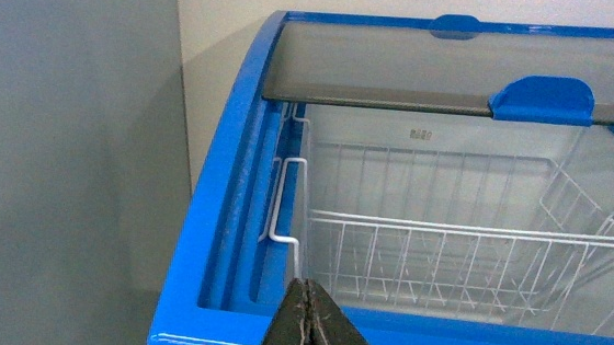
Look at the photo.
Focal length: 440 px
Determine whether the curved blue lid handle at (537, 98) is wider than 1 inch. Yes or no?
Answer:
Yes.
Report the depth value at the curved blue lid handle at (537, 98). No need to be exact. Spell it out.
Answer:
Fifteen inches.
